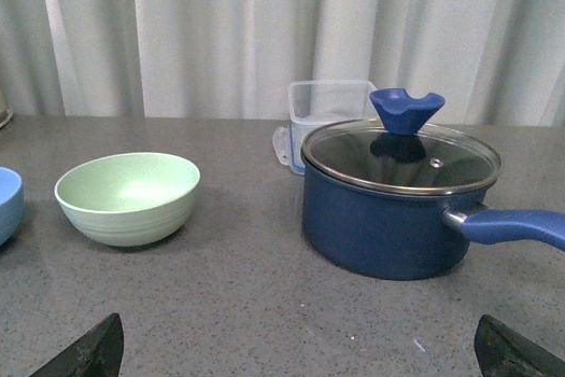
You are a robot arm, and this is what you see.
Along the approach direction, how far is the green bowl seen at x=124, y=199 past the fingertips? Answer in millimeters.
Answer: approx. 342mm
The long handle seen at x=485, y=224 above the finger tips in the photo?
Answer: yes
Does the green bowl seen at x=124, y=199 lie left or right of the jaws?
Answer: left
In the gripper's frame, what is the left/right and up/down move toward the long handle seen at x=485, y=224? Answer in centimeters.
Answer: 15.0cm right, 7.5cm down
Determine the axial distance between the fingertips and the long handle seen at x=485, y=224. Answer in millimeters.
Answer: approx. 181mm
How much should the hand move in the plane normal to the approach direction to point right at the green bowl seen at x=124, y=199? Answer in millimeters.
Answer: 152mm left, 136mm down
